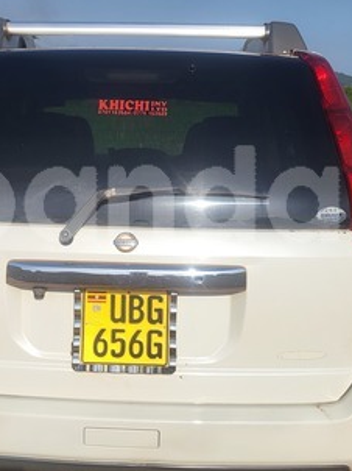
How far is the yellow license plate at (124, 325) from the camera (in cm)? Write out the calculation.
Edge pixels: (79, 330), (170, 330)
Real span ≈ 24.8 cm
Span in the image = 170 − 79 = 91 px
Focal length ≈ 700 px
Distance = focal length × real span ÷ span in the image = 700 × 24.8 ÷ 91 = 190.8 cm
